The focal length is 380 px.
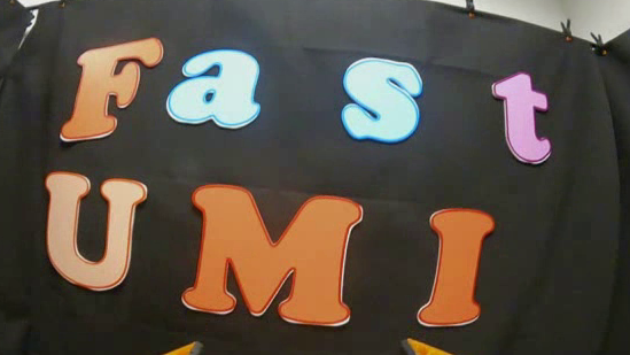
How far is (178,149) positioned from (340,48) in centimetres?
46.2

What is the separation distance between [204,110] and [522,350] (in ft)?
3.196

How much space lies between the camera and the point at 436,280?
722 millimetres

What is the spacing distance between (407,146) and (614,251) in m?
0.605

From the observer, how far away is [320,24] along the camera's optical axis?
87.6cm

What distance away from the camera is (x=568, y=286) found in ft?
2.281

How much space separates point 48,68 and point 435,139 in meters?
1.056

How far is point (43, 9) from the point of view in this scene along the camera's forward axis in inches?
35.47

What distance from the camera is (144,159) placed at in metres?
0.778

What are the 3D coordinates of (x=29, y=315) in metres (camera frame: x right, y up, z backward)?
(-0.772, -0.419, -0.732)

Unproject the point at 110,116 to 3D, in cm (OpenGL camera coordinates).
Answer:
(-48.8, 17.2, -80.0)

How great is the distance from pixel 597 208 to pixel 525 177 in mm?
217

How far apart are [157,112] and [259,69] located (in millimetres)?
262

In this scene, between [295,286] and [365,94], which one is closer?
[295,286]

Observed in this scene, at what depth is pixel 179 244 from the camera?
736 mm

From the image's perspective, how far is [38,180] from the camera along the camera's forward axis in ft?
2.556

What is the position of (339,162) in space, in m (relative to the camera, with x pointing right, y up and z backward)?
(0.050, 0.035, -0.772)

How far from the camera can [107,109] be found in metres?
0.806

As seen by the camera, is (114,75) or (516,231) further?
(114,75)

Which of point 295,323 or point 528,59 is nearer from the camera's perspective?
point 295,323

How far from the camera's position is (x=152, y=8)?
901 millimetres
